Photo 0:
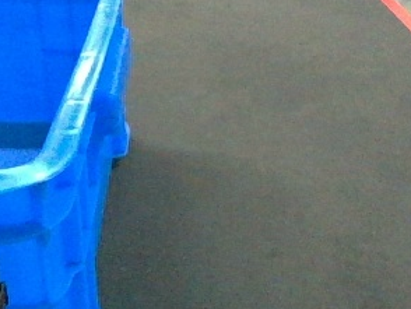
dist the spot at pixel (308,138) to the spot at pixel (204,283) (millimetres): 242
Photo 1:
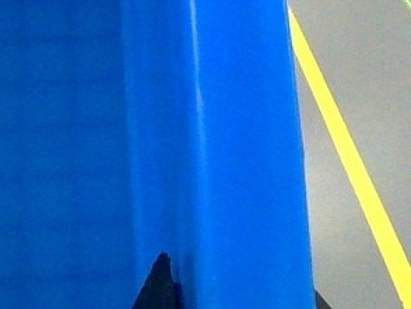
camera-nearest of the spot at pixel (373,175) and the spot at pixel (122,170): spot at pixel (122,170)
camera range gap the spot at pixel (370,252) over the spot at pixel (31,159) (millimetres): 1138
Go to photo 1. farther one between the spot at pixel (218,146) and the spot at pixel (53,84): spot at pixel (53,84)
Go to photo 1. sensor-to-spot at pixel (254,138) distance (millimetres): 76
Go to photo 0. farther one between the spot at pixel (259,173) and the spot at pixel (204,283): spot at pixel (259,173)
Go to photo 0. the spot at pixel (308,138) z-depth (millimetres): 587
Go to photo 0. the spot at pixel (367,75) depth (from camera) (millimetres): 738
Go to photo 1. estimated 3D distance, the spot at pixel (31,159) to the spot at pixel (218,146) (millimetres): 172
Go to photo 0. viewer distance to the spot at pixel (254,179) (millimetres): 515
